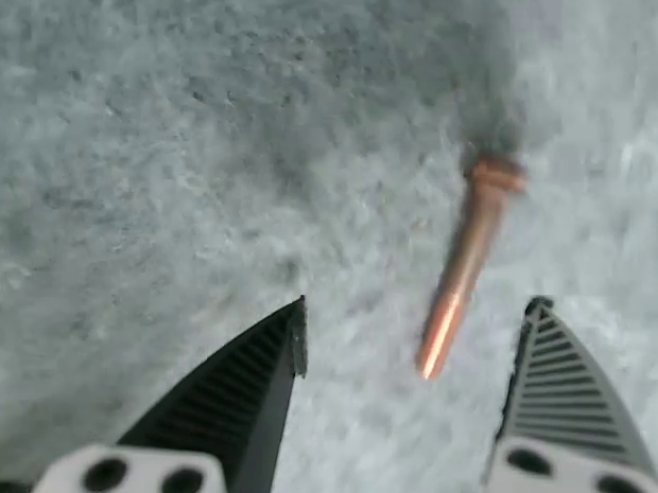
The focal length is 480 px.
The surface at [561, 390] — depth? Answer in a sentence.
The surface at [561, 390] sits about 92 mm away.
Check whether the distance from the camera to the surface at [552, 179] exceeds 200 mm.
No
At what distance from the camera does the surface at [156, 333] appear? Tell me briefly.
Roughly 146 mm from the viewpoint.
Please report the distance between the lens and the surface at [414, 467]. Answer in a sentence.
It's roughly 180 mm from the lens.
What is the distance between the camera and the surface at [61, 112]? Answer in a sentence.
The depth is 126 mm.
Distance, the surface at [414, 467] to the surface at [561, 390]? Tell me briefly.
~104 mm
